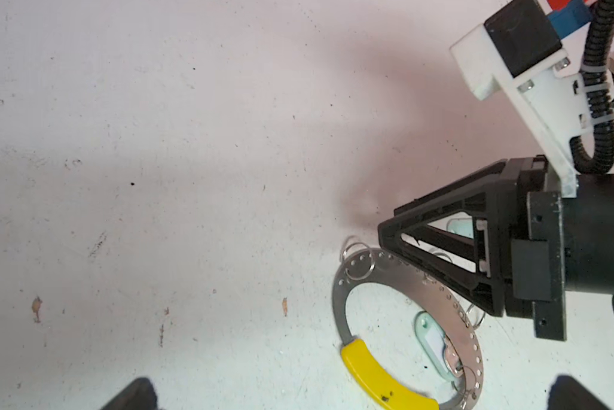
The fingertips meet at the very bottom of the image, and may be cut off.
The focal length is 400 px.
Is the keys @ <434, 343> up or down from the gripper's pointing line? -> down
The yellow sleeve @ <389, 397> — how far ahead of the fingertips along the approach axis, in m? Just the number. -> 0.110
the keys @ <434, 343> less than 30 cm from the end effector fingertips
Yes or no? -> yes
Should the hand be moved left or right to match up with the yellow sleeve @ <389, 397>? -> right
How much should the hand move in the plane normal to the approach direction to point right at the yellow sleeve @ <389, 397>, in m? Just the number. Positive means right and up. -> [0.026, -0.150]
